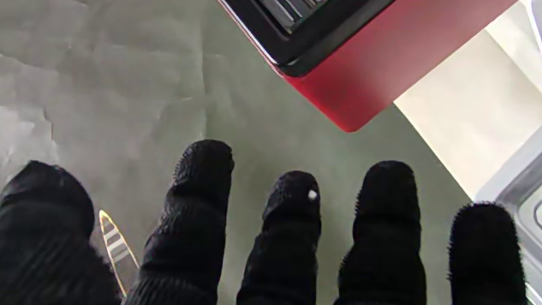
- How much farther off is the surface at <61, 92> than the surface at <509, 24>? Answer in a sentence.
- Depth-wise, the surface at <61, 92> exceeds the surface at <509, 24> by 197 millimeters.
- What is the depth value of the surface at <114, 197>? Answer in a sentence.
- Along the camera's viewing axis, the surface at <114, 197> is 729 millimeters out.
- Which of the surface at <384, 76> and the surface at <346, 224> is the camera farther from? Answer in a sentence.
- Of the surface at <384, 76> and the surface at <346, 224>, the one sitting further away is the surface at <346, 224>.
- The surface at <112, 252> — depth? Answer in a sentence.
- Seen from the camera, the surface at <112, 252> lies at a depth of 722 millimeters.
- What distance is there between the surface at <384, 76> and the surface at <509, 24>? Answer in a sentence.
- The Euclidean distance from the surface at <384, 76> to the surface at <509, 24> measures 343 millimeters.
